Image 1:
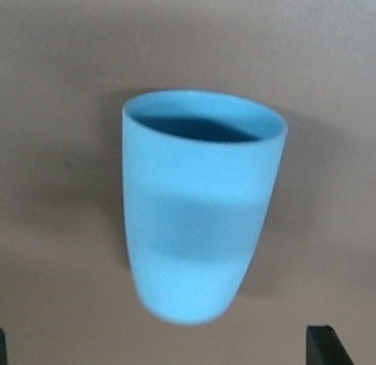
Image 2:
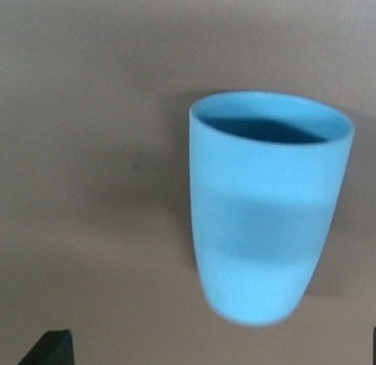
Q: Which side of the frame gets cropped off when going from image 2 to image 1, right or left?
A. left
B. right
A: A.
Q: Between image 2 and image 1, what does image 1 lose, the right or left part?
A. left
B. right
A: A.
